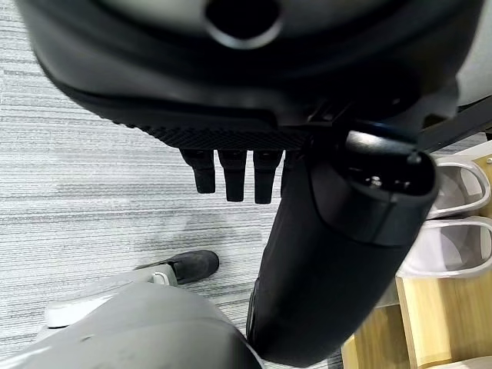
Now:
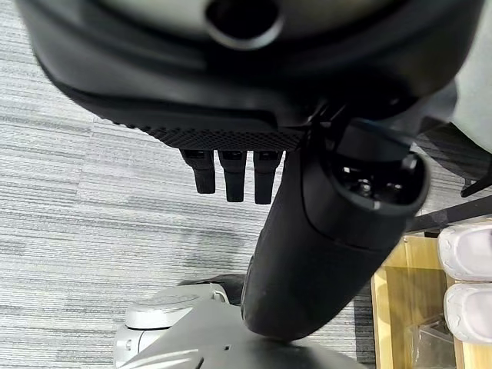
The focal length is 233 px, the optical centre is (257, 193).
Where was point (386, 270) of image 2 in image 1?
hidden
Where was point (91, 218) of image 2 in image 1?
[18, 215]
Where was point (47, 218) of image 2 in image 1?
out of view
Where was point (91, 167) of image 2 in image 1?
[6, 157]
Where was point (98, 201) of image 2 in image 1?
[21, 195]
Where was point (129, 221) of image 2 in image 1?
[63, 213]
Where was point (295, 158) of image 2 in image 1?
on the gripper
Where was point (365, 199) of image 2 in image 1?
on the gripper
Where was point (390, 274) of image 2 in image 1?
hidden
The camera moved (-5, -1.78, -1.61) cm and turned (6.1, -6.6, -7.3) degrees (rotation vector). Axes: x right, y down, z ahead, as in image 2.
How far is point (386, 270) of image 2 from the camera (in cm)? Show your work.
Match in image 1: hidden, so can't triangulate
Depth: about 50.6 cm
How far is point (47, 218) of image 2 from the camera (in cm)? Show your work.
Match in image 1: out of view, so can't triangulate
Depth: about 47.7 cm
